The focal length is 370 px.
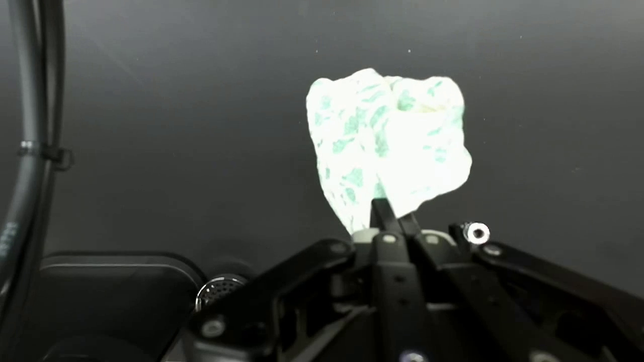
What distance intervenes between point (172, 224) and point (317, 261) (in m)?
0.479

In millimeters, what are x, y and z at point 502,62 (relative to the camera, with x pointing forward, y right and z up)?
(487, 236, 159)

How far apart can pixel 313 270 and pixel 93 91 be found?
51.5cm

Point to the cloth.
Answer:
(352, 141)

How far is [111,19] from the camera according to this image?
1.559ft

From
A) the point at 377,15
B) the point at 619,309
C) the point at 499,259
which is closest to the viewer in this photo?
the point at 619,309

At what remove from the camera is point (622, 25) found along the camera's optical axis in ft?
1.565

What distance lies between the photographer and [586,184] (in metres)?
0.519

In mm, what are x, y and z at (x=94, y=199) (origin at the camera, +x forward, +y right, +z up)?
(528, -327, -24)

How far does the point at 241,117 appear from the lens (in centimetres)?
50.3

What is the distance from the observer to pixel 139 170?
51.9cm

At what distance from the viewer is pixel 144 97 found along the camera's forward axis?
49.7cm

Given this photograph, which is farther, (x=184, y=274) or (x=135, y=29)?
(x=184, y=274)

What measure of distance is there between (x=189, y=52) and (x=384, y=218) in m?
0.434

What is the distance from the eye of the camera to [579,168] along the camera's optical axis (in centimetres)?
51.5

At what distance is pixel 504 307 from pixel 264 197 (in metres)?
0.457

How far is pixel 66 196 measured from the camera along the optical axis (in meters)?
0.527

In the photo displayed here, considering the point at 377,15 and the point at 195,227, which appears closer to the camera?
the point at 377,15
